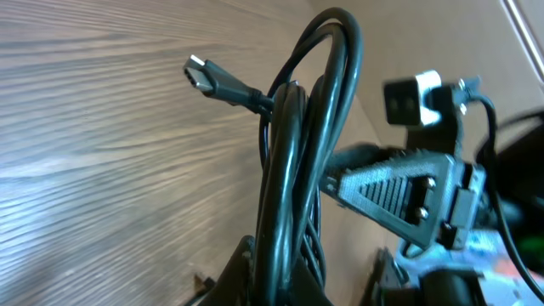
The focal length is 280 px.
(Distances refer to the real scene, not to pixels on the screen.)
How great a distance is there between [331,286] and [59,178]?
37.6cm

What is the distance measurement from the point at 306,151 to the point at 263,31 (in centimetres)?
56.6

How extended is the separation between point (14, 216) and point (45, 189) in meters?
0.02

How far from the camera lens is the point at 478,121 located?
0.78 m

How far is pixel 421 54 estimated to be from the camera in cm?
81.6

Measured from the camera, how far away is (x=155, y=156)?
27.9 centimetres

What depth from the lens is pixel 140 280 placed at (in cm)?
22.5

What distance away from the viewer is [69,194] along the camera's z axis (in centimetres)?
21.0

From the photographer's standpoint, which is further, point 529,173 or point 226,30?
point 226,30

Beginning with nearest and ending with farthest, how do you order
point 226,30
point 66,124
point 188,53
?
1. point 66,124
2. point 188,53
3. point 226,30

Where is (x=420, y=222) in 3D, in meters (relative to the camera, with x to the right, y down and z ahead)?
(0.097, 0.045, 0.181)

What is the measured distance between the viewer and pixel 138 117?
28.1 cm

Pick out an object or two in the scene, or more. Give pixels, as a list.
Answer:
- cords [327,101]
- plug [204,76]

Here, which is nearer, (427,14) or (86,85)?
(86,85)

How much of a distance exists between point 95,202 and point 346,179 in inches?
7.76

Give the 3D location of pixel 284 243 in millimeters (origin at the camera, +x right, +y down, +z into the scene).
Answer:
(3, 20, 62)

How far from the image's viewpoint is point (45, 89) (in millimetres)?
225

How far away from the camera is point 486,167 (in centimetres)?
23.1
